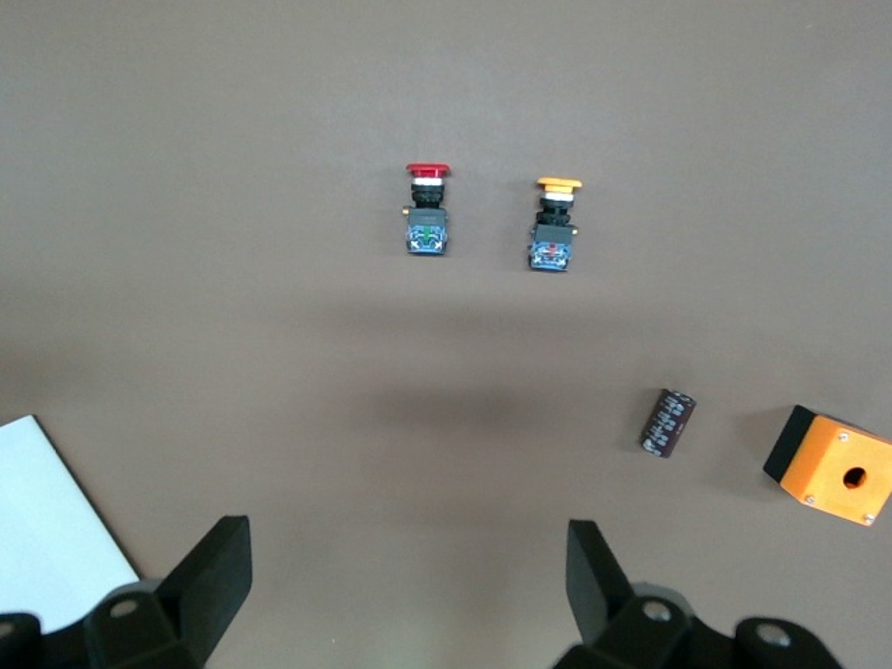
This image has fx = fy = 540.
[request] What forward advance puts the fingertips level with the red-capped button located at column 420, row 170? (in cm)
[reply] about 32.3 cm
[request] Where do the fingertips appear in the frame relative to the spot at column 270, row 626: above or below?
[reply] above
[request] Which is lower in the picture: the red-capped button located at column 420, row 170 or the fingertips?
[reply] the fingertips
